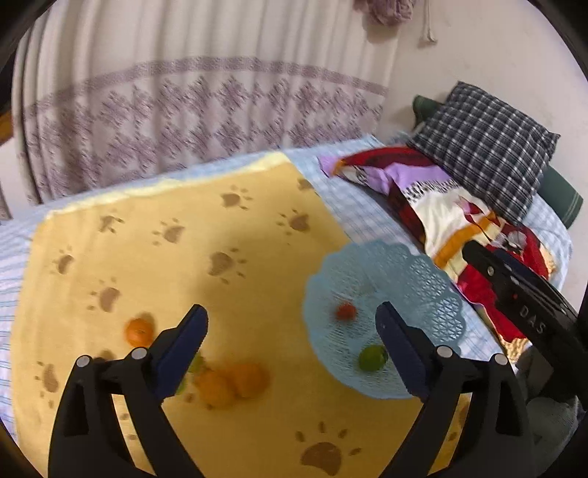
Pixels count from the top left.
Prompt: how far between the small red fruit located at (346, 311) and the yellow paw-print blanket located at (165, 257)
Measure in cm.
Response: approximately 28 centimeters

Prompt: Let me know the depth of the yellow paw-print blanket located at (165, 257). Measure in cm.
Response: approximately 32 centimeters

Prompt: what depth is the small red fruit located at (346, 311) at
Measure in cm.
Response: approximately 28 centimeters

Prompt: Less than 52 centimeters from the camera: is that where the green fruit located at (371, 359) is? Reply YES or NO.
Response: YES

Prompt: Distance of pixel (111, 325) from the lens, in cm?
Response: approximately 22 centimeters

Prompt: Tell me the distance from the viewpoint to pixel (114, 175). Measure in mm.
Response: approximately 617 millimeters

